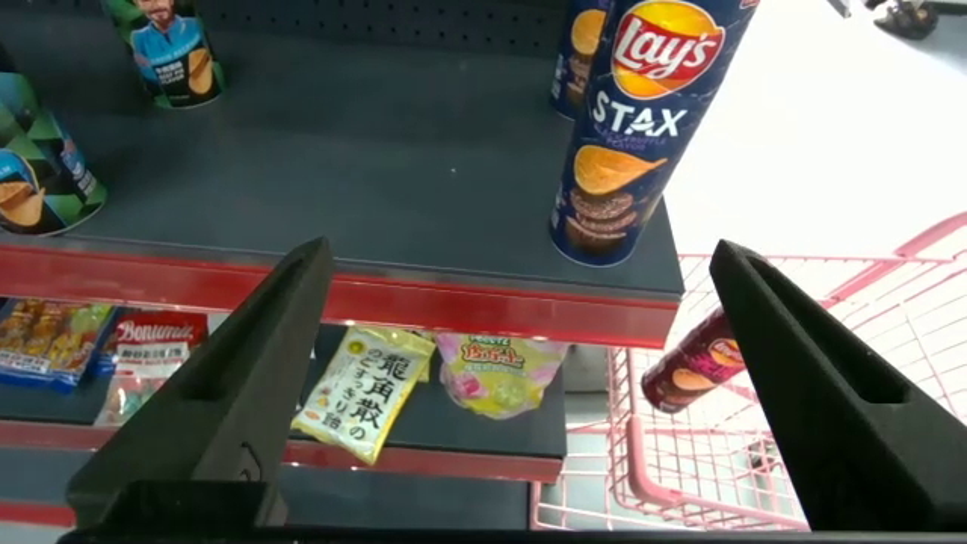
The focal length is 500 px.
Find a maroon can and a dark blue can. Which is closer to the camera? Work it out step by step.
Maroon can: at (697, 367), depth ~ 54.9 cm
Dark blue can: at (670, 38), depth ~ 21.8 cm
Comparison: 21.8 < 54.9
Closer: dark blue can
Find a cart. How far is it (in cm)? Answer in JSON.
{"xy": [692, 448], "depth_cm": 111.5}
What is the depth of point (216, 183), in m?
0.378
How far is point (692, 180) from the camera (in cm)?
175.1
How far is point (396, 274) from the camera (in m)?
0.339
